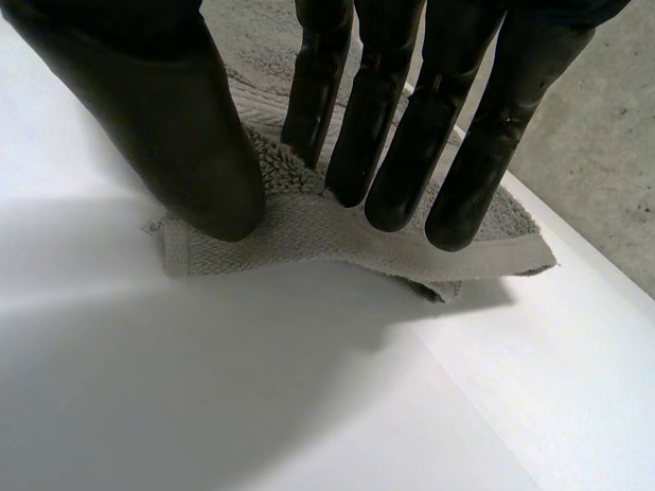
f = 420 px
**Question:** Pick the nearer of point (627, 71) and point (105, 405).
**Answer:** point (105, 405)

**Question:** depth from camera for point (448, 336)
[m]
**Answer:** around 0.168 meters

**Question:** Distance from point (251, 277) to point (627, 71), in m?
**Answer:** around 0.631 meters

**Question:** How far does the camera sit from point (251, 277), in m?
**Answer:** around 0.133 meters

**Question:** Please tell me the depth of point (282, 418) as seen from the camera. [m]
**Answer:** around 0.106 meters

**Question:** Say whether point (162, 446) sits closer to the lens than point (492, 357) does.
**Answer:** yes

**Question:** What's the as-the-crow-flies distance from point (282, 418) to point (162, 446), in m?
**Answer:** around 0.029 meters

